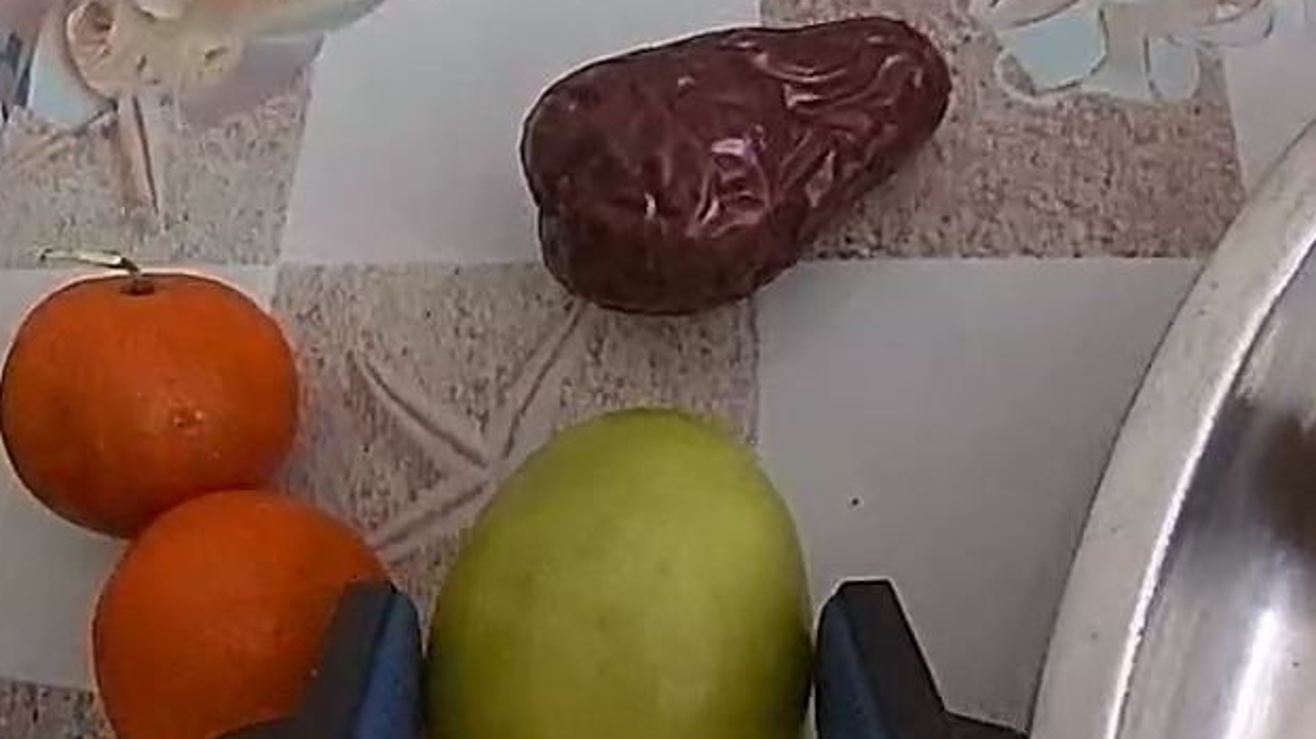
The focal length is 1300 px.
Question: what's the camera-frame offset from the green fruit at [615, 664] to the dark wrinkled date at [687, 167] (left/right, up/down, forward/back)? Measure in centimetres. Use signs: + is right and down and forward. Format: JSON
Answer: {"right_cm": 0.8, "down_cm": -4.7, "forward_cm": 2.9}

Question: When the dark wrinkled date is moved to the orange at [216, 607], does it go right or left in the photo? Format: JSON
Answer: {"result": "left"}

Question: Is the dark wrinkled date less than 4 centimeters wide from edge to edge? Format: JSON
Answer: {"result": true}

